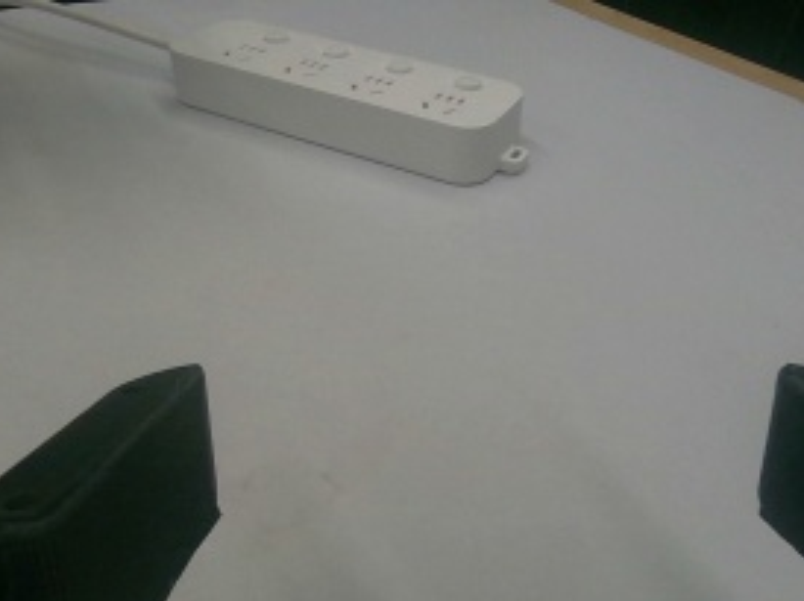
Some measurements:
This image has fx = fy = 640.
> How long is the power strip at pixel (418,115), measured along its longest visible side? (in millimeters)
About 198 millimeters.
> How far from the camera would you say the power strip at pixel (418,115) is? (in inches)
About 12.1 inches.
